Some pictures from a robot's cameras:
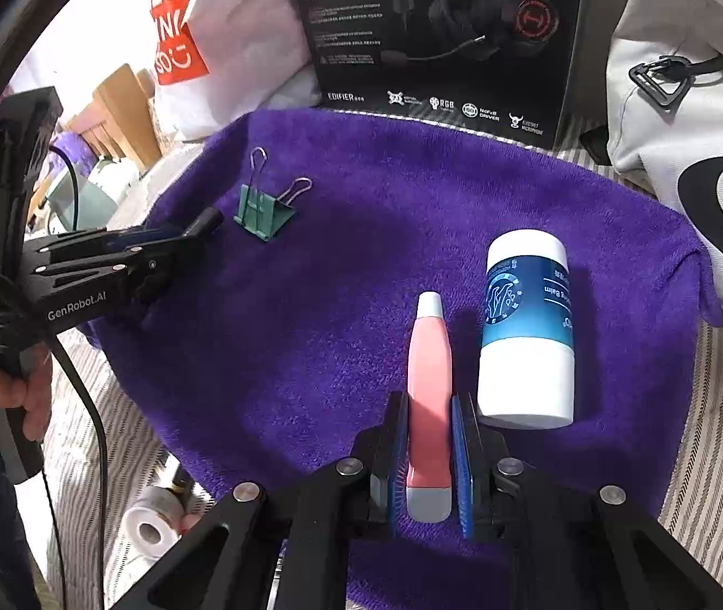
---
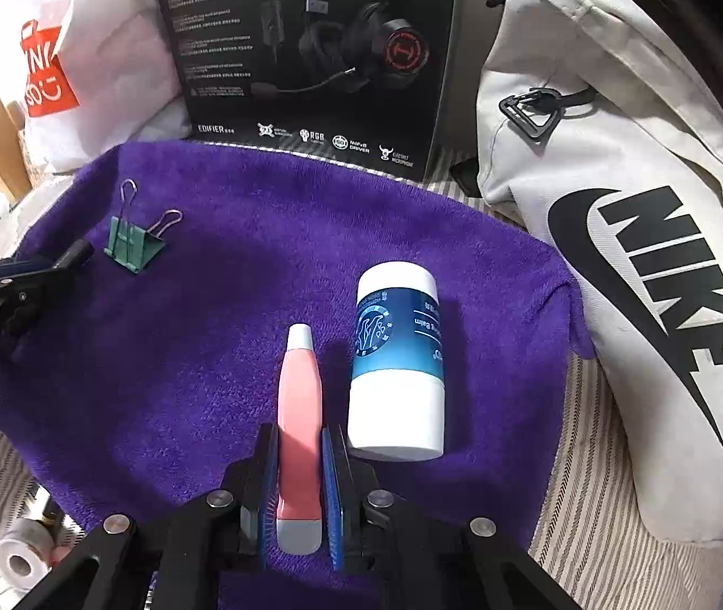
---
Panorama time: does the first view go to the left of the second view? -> yes
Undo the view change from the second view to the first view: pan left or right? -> right
